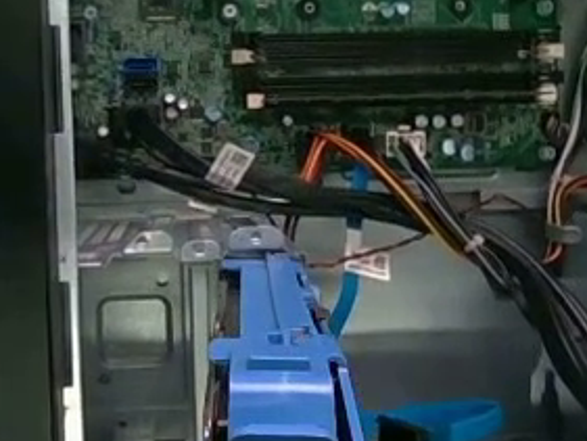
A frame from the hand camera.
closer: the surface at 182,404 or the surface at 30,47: surface at 30,47
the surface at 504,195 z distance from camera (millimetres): 424
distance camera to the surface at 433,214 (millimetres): 363
